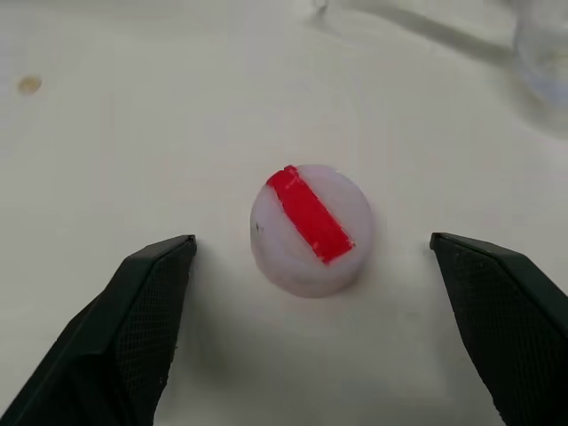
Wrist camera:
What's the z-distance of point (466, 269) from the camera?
It's 83mm away.
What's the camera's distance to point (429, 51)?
The camera is 158mm from point (429, 51).
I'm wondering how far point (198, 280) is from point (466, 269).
Somewhere around 72mm.
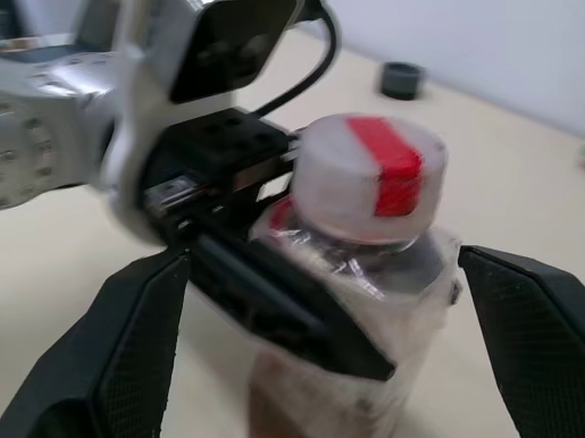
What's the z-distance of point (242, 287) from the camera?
It's 128mm away.
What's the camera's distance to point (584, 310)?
The camera is 71mm from point (584, 310).
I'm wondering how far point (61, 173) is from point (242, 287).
Somewhere around 131mm.
